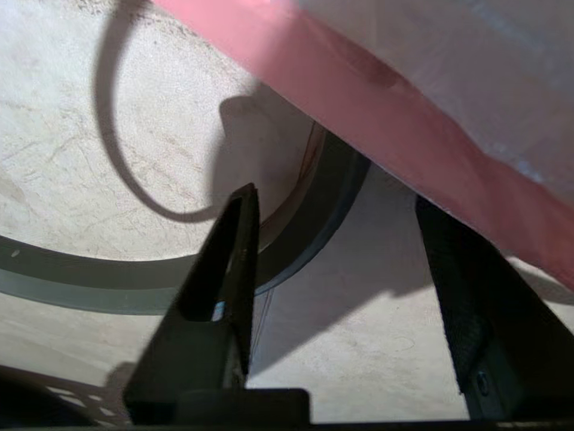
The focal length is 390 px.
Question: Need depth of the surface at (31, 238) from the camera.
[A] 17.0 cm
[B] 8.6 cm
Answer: A

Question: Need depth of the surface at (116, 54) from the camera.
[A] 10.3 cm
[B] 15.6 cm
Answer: A

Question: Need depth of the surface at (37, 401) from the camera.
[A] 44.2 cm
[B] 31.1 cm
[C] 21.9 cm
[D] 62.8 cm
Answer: A

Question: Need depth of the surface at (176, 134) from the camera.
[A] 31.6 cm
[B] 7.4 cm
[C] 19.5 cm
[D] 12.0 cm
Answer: D

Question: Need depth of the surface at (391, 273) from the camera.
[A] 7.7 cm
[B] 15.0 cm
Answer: B

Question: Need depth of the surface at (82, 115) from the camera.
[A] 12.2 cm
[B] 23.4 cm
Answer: A

